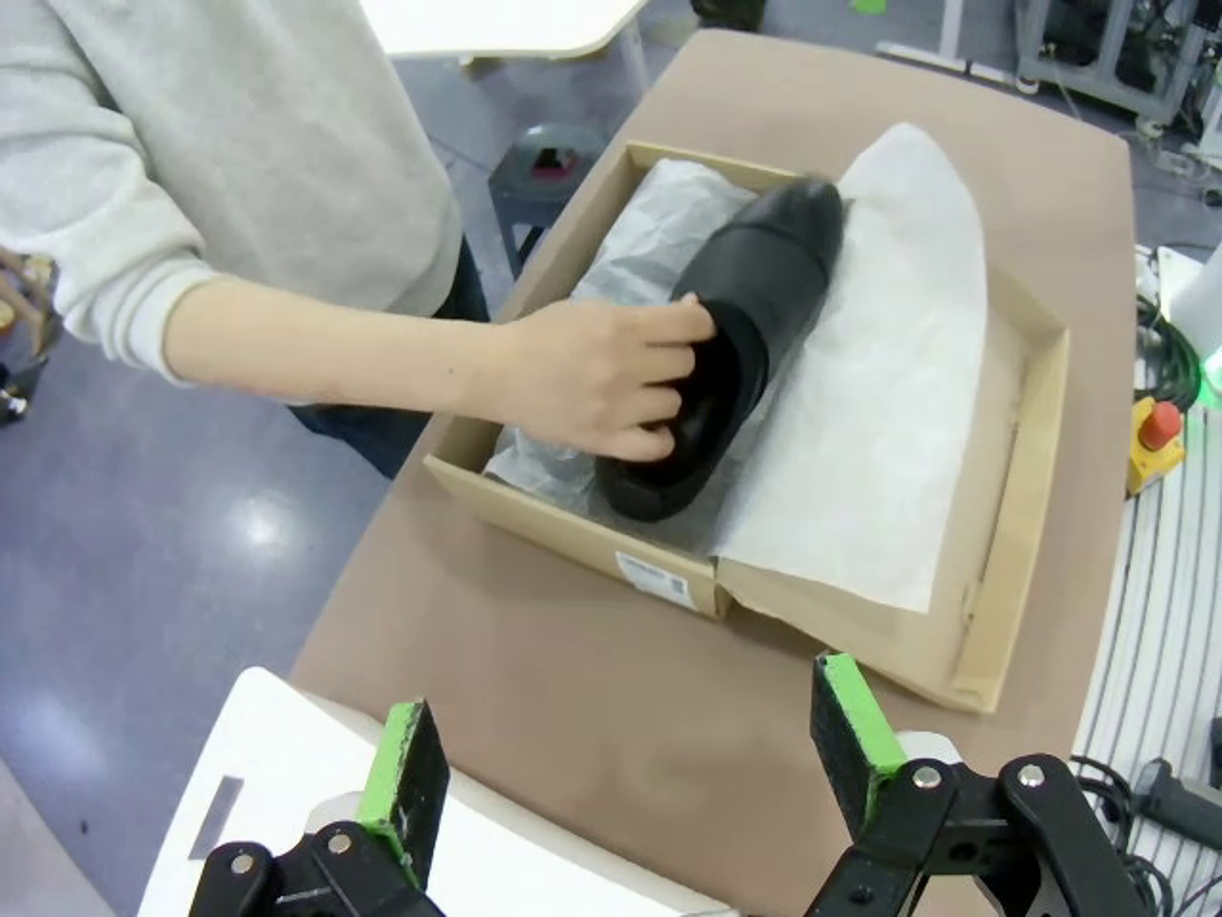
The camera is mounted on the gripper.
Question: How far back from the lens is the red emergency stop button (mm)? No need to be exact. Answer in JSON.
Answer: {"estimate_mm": 511}

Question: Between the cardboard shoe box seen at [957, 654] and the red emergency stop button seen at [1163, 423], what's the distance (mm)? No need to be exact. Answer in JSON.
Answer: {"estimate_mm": 331}

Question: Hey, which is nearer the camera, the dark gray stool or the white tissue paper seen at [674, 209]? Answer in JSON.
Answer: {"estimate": "white tissue paper"}

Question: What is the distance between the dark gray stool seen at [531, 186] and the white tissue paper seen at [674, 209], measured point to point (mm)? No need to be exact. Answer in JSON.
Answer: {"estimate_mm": 1012}

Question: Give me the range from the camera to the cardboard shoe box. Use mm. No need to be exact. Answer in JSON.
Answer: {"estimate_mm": 453}

